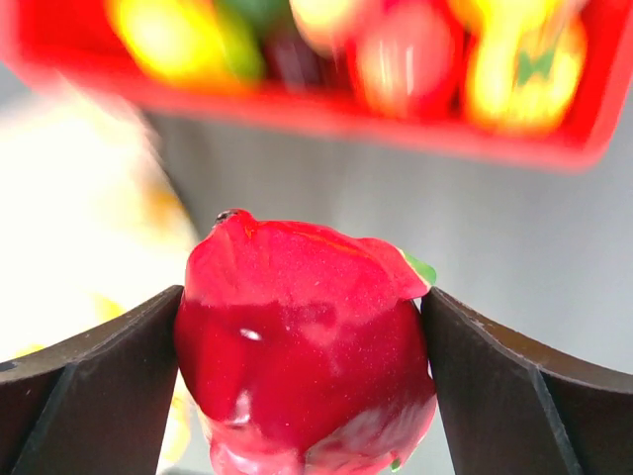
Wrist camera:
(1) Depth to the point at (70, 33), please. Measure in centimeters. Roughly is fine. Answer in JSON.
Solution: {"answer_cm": 32}
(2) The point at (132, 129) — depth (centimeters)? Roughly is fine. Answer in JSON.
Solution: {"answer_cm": 39}
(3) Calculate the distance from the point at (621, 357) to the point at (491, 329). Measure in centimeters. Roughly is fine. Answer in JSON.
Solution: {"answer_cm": 35}
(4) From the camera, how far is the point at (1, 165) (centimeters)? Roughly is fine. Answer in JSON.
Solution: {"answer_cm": 42}
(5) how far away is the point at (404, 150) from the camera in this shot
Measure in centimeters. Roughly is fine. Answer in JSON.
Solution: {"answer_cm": 35}
